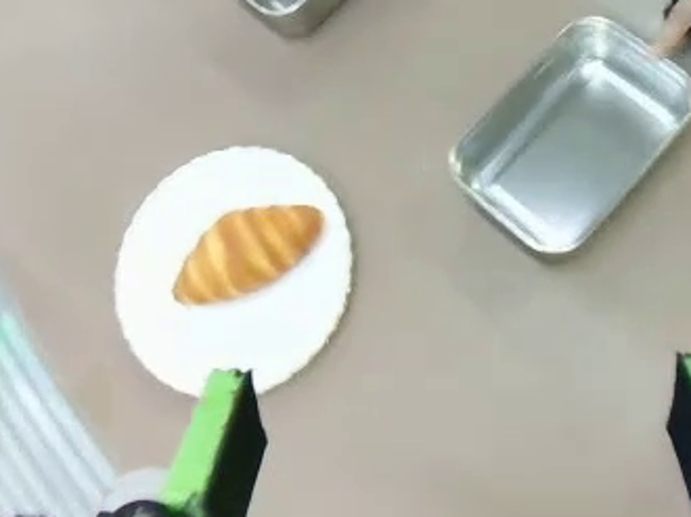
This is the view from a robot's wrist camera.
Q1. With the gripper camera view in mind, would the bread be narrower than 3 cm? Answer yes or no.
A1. no

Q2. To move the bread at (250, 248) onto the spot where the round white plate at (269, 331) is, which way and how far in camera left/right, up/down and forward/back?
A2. 1.1 cm to the right, 7.0 cm down and 1.2 cm forward

